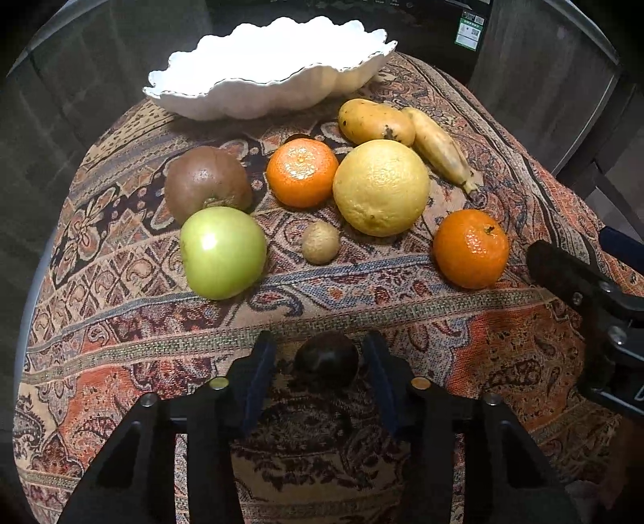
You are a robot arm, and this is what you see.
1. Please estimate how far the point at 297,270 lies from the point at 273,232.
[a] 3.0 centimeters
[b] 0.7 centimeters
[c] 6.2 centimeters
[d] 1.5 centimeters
[a] 3.0 centimeters
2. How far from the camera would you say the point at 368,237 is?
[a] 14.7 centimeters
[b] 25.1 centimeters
[a] 14.7 centimeters
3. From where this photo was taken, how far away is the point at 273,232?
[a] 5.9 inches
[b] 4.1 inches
[a] 5.9 inches
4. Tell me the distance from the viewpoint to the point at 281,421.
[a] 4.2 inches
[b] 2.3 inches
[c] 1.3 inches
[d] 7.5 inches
[a] 4.2 inches
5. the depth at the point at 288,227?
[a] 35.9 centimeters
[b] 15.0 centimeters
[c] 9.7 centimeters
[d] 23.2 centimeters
[b] 15.0 centimeters
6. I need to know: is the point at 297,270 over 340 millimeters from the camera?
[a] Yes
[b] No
[b] No
